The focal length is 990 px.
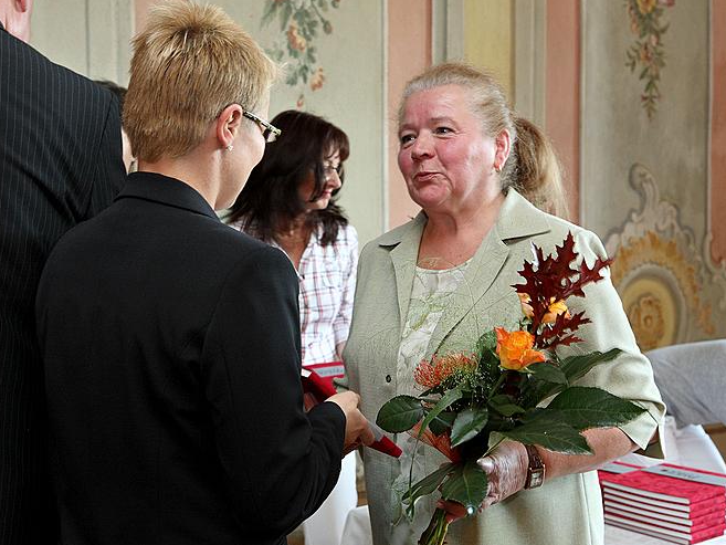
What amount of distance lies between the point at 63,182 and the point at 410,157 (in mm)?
781

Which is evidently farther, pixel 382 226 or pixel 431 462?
pixel 382 226

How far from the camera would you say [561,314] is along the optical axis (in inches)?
62.4

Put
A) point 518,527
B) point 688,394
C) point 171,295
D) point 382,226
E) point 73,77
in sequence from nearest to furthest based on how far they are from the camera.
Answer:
1. point 171,295
2. point 73,77
3. point 518,527
4. point 688,394
5. point 382,226

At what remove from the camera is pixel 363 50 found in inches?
179

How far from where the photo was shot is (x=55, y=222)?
1557 millimetres

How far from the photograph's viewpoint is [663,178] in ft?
19.2

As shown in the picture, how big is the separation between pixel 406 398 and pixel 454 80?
0.78m

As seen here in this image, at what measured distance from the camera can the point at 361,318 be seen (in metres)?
2.13

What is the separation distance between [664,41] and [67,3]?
3578 millimetres

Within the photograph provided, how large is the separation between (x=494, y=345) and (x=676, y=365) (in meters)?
2.40

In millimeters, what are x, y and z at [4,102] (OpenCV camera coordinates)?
(-541, -257, 1499)

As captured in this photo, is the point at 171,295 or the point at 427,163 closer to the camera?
the point at 171,295

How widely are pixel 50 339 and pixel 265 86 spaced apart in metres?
0.48

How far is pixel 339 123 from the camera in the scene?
178 inches

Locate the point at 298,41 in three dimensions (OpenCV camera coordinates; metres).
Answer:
(-0.28, -1.01, 4.34)

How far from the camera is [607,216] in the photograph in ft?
18.3

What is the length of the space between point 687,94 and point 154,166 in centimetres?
512

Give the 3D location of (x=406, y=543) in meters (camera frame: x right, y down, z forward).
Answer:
(0.08, 0.53, 1.94)

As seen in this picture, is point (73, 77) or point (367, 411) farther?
point (367, 411)

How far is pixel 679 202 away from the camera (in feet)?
19.5

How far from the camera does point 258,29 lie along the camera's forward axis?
4204 millimetres

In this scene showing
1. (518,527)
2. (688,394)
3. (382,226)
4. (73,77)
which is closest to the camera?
(73,77)
